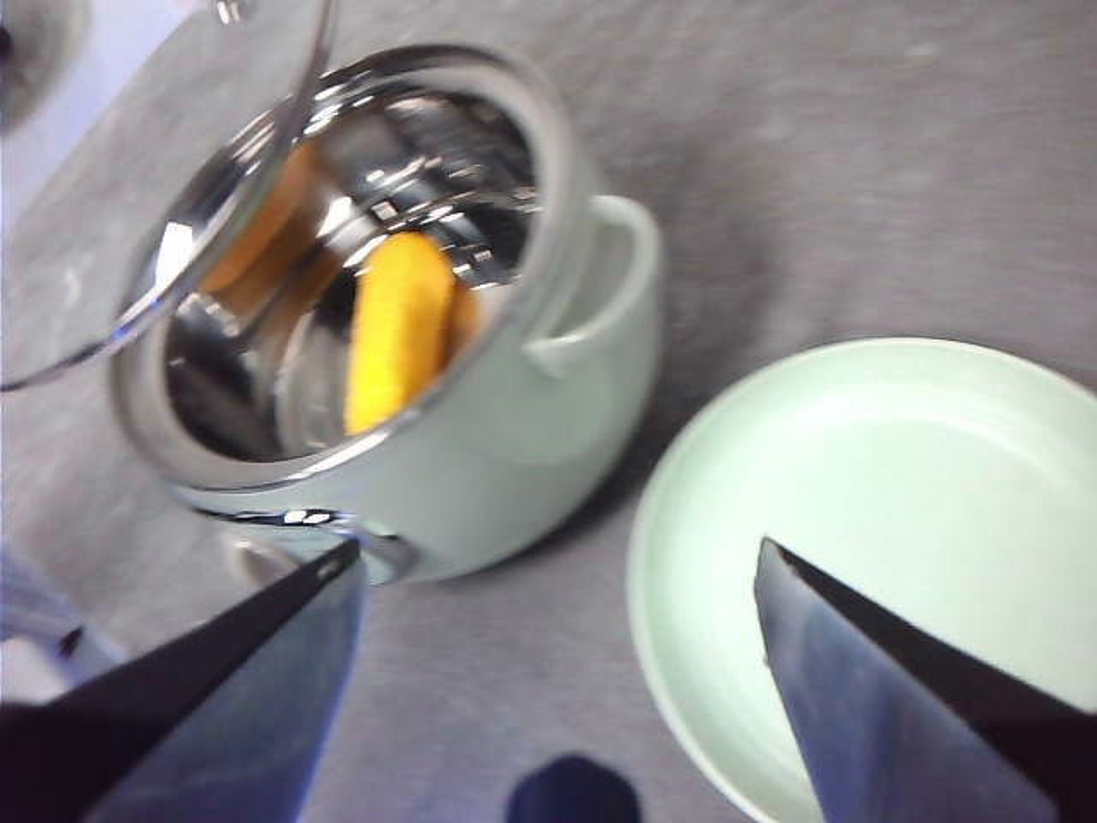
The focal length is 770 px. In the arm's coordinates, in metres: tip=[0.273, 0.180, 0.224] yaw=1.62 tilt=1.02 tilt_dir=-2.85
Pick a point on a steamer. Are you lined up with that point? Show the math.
Steamer: at (497, 429)
Going straight down, the gripper lands at: (749, 765)
Error right in the picture ~ -0.066 m
Error up in the picture ~ 0.105 m
Picture right, in the arm's axes = (cos(yaw), sin(yaw)) = (cos(1.62), sin(1.62)) = (-0.049, 0.999)
Picture up, in the arm's axes = (-sin(yaw), cos(yaw)) = (-0.999, -0.049)
Move = error right * picture right + error up * picture up = -0.066 * (-0.049, 0.999) + 0.105 * (-0.999, -0.049) = (-0.102, -0.071) m
New position = tip + move = (0.273, 0.180) + (-0.102, -0.071) = (0.171, 0.109) m
Length of the move = sqrt((-0.102)**2 + (-0.071)**2) = 0.124 m
Lined up (within 0.02 m)? 0.124 >= 0.02, so no
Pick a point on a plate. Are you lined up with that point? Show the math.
Plate: at (892, 549)
Going straight down, the gripper lands at: (749, 765)
Error right in the picture ~ 0.067 m
Error up in the picture ~ 0.076 m
Picture right, in the arm's axes = (cos(yaw), sin(yaw)) = (cos(1.62), sin(1.62)) = (-0.049, 0.999)
Picture up, in the arm's axes = (-sin(yaw), cos(yaw)) = (-0.999, -0.049)
Move = error right * picture right + error up * picture up = 0.067 * (-0.049, 0.999) + 0.076 * (-0.999, -0.049) = (-0.079, 0.063) m
New position = tip + move = (0.273, 0.180) + (-0.079, 0.063) = (0.194, 0.243) m
Length of the move = sqrt((-0.079)**2 + 0.063**2) = 0.101 m
Lined up (within 0.02 m)? 0.101 >= 0.02, so no
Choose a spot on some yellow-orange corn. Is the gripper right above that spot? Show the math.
Yellow-orange corn: at (398, 326)
Going straight down, the gripper lands at: (749, 765)
Error right in the picture ~ -0.129 m
Error up in the picture ~ 0.187 m
Picture right, in the arm's axes = (cos(yaw), sin(yaw)) = (cos(1.62), sin(1.62)) = (-0.049, 0.999)
Picture up, in the arm's axes = (-sin(yaw), cos(yaw)) = (-0.999, -0.049)
Move = error right * picture right + error up * picture up = -0.129 * (-0.049, 0.999) + 0.187 * (-0.999, -0.049) = (-0.180, -0.138) m
New position = tip + move = (0.273, 0.180) + (-0.180, -0.138) = (0.093, 0.042) m
Length of the move = sqrt((-0.180)**2 + (-0.138)**2) = 0.227 m
Lined up (within 0.02 m)? 0.227 >= 0.02, so no
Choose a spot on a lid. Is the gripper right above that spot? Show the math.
Lid: at (163, 223)
Going straight down, the gripper lands at: (749, 765)
Error right in the picture ~ -0.249 m
Error up in the picture ~ 0.253 m
Picture right, in the arm's axes = (cos(yaw), sin(yaw)) = (cos(1.62), sin(1.62)) = (-0.049, 0.999)
Picture up, in the arm's axes = (-sin(yaw), cos(yaw)) = (-0.999, -0.049)
Move = error right * picture right + error up * picture up = -0.249 * (-0.049, 0.999) + 0.253 * (-0.999, -0.049) = (-0.241, -0.261) m
New position = tip + move = (0.273, 0.180) + (-0.241, -0.261) = (0.032, -0.081) m
Length of the move = sqrt((-0.241)**2 + (-0.261)**2) = 0.355 m
Lined up (within 0.02 m)? 0.355 >= 0.02, so no
